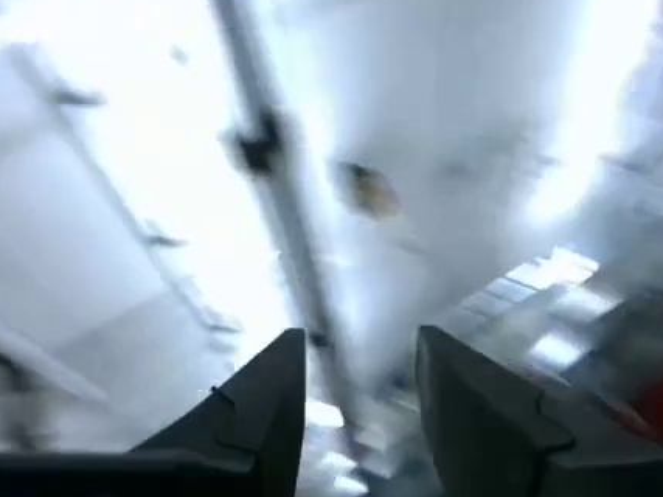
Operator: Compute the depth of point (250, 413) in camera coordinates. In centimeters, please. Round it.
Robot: 7 cm
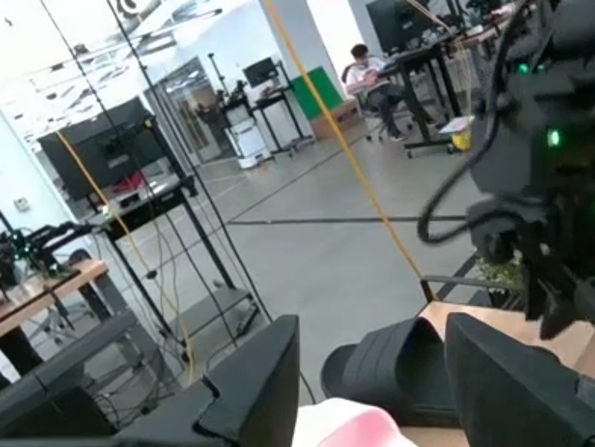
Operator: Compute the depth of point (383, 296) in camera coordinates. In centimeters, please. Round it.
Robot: 262 cm
